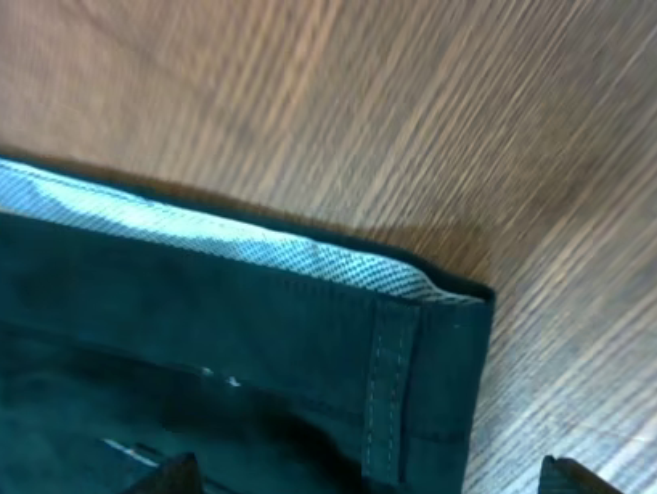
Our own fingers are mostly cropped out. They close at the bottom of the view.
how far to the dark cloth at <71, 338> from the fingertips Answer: From the end effector fingertips to the dark cloth at <71, 338> it is 11.8 centimeters.
